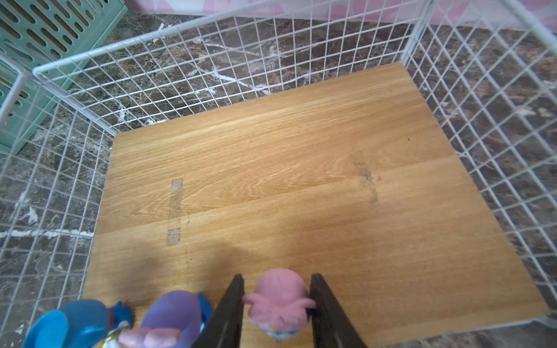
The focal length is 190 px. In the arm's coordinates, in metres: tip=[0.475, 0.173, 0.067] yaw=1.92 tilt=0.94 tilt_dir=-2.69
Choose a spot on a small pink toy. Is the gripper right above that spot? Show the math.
Small pink toy: pixel (280, 301)
Spot straight below the gripper: (277, 285)
Offset right in the image ≈ 0.002 m
Offset up in the image ≈ -0.006 m
Image right, in the arm's axes = (cos(yaw), sin(yaw)) = (cos(1.92), sin(1.92)) = (-0.342, 0.940)
Image up, in the arm's axes = (-sin(yaw), cos(yaw)) = (-0.940, -0.342)
Move = offset right × image right + offset up × image up = 0.002 × (-0.342, 0.940) + (-0.006) × (-0.940, -0.342) = (0.005, 0.004) m
Goal = tip + move = (0.475, 0.173) + (0.005, 0.004) = (0.480, 0.177) m
Distance to move = √(0.005² + 0.004²) = 0.006 m
Lined up (within 0.02 m)? 0.006 < 0.02, so yes
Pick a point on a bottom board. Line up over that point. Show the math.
Bottom board: pixel (271, 166)
Spot straight below the gripper: (277, 285)
Offset right in the image ≈ -0.009 m
Offset up in the image ≈ 0.080 m
Image right, in the arm's axes = (cos(yaw), sin(yaw)) = (cos(1.92), sin(1.92)) = (-0.342, 0.940)
Image up, in the arm's axes = (-sin(yaw), cos(yaw)) = (-0.940, -0.342)
Move = offset right × image right + offset up × image up = -0.009 × (-0.342, 0.940) + 0.080 × (-0.940, -0.342) = (-0.072, -0.036) m
Goal = tip + move = (0.475, 0.173) + (-0.072, -0.036) = (0.403, 0.137) m
Distance to move = √((-0.072)² + (-0.036)²) = 0.080 m
Lined up before moving (within 0.02 m)? 0.080 ≥ 0.02, so no
